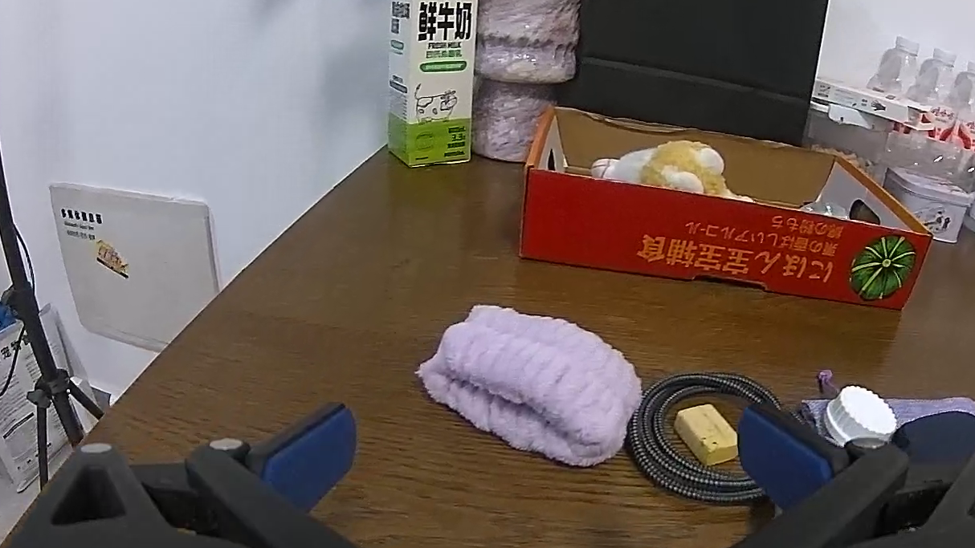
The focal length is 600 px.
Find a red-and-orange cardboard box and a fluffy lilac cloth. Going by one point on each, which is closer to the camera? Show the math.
Red-and-orange cardboard box: pixel (579, 220), depth ≈ 42.0 cm
Fluffy lilac cloth: pixel (539, 383), depth ≈ 24.3 cm
Comparison: 24.3 < 42.0
Closer to the camera: fluffy lilac cloth
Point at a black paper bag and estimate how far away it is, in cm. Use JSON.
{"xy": [703, 17], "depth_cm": 56.8}
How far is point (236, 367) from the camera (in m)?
0.291
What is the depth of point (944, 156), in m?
0.650
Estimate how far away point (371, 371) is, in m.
0.305
